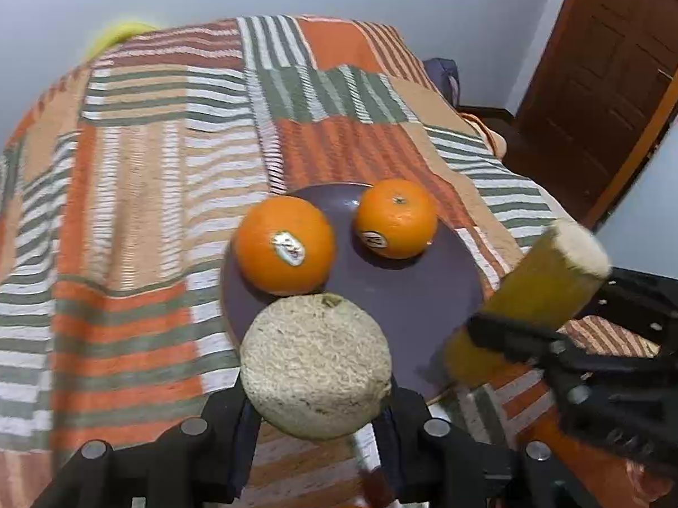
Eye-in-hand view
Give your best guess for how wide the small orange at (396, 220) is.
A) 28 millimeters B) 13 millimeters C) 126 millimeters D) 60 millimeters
D) 60 millimeters
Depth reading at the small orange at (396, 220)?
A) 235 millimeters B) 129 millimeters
A) 235 millimeters
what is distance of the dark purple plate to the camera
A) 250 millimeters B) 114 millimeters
A) 250 millimeters
